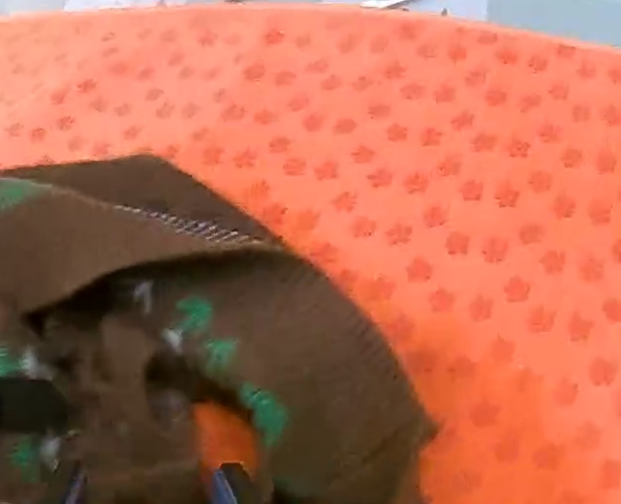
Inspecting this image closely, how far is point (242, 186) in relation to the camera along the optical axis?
36.8 centimetres

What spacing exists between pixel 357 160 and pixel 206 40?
13.6 centimetres

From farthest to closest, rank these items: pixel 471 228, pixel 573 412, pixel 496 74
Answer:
1. pixel 496 74
2. pixel 471 228
3. pixel 573 412

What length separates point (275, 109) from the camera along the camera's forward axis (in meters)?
0.390

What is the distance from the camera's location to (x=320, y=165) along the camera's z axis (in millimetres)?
366

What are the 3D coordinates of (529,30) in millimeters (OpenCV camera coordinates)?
(127, -124, 385)

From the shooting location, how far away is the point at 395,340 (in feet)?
1.023

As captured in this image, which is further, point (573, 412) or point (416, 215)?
point (416, 215)

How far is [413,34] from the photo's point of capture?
396 millimetres

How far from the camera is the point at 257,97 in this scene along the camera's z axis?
397 mm

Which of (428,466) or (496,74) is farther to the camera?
(496,74)

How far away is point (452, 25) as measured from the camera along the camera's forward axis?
39.3 cm

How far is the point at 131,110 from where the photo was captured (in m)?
0.414

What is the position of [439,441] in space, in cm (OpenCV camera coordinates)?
(5.4, 7.5, 28.6)

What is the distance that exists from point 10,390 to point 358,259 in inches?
6.65

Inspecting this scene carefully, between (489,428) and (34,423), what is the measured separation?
177mm

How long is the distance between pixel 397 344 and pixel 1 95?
0.319 meters

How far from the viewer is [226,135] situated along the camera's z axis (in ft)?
1.272

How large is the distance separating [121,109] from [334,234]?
161 mm

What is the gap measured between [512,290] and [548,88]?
0.388 feet

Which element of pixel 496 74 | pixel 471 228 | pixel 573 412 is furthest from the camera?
pixel 496 74

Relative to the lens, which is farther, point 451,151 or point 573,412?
point 451,151

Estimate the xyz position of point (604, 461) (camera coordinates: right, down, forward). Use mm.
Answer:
(122, 80, 268)
